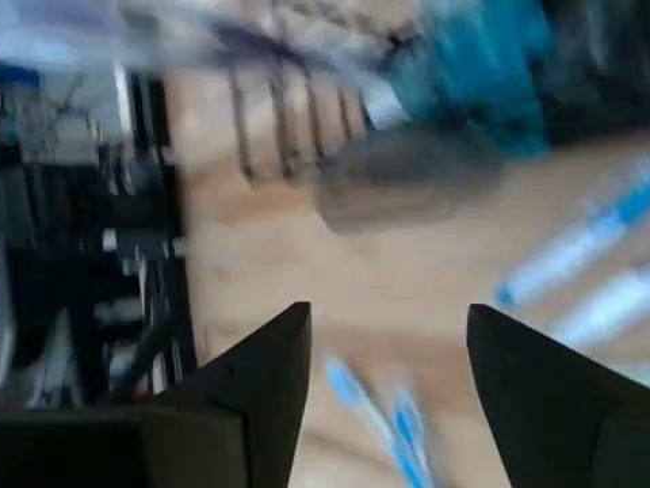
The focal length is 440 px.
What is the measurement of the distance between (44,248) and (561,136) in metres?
0.49

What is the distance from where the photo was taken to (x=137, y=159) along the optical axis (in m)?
0.53

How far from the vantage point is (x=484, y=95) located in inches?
7.04

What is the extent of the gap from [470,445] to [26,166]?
47.1 centimetres

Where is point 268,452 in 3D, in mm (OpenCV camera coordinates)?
(-9, 34, 71)

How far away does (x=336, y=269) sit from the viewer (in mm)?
321

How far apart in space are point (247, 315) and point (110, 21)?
325 millimetres

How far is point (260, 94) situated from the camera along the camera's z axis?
37.9cm

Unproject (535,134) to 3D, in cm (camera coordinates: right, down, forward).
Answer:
(8.9, -4.6, 18.0)

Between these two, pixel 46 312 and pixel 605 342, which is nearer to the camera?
pixel 605 342

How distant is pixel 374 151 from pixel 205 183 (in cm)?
36.0

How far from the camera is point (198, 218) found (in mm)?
494

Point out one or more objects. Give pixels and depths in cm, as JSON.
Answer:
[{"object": "blurred caddy", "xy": [484, 68], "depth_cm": 17.1}]

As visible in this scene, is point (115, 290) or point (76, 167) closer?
point (76, 167)

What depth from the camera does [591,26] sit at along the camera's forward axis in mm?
157

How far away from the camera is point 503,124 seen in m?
0.18

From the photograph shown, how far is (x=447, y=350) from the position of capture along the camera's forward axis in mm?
250

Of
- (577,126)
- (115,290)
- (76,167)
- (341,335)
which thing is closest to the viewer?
(577,126)
